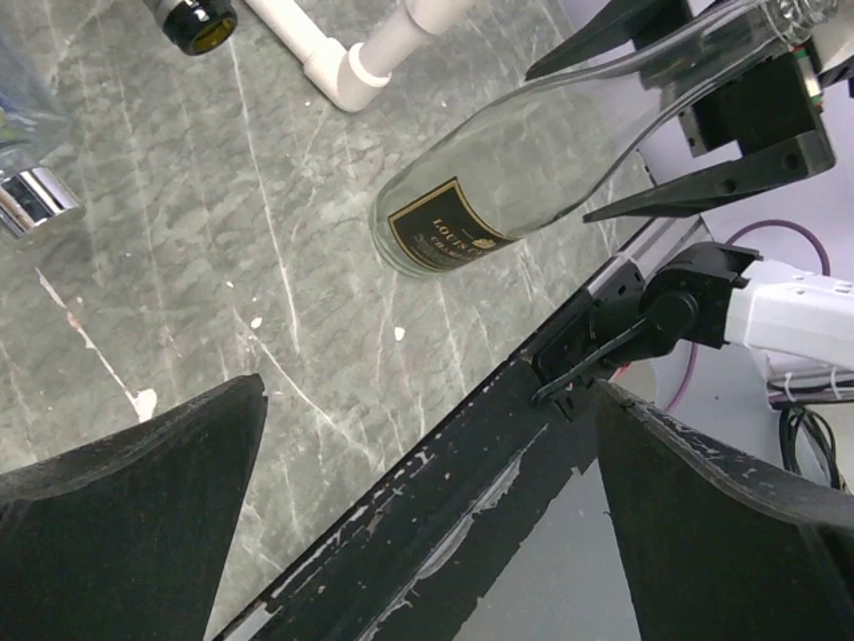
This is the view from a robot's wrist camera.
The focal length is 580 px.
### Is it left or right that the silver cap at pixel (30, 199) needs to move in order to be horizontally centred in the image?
right

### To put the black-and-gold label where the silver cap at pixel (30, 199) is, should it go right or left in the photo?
left

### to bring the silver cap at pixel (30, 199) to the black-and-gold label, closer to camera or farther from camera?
farther

